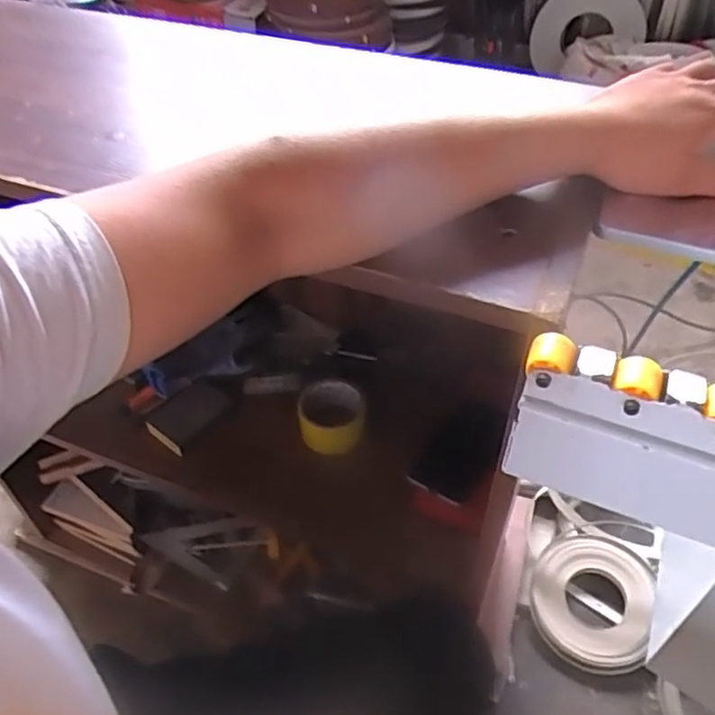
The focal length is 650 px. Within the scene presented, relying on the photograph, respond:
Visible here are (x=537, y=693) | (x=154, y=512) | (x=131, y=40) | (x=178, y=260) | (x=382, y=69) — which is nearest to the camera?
(x=178, y=260)

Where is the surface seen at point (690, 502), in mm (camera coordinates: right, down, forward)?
(198, 86, 388)

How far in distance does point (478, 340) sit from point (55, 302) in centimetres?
62.8

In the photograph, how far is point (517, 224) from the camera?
483mm

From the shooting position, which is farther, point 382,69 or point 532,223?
point 382,69

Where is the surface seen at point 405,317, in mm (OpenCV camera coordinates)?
(68, -57, 919)

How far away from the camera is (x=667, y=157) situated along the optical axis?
476mm

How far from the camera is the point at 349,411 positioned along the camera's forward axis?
0.879 metres

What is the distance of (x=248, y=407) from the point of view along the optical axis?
902 millimetres

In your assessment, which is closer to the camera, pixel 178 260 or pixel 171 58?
pixel 178 260

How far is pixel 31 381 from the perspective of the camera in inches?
12.05

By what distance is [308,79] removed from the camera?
775mm

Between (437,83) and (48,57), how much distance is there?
42.1 cm

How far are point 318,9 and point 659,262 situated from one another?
1.441 metres

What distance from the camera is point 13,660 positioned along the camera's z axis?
11.11 inches

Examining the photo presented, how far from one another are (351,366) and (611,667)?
0.704m

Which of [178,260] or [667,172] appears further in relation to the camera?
[667,172]

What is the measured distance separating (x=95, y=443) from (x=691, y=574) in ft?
3.312

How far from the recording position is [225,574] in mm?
1189

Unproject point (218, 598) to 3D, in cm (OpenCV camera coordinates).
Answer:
(-25.1, 43.5, 117.6)

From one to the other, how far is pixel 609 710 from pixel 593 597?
0.187m

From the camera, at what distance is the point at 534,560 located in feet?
4.015

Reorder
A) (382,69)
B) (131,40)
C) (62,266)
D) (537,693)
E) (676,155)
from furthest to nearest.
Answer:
1. (537,693)
2. (131,40)
3. (382,69)
4. (676,155)
5. (62,266)
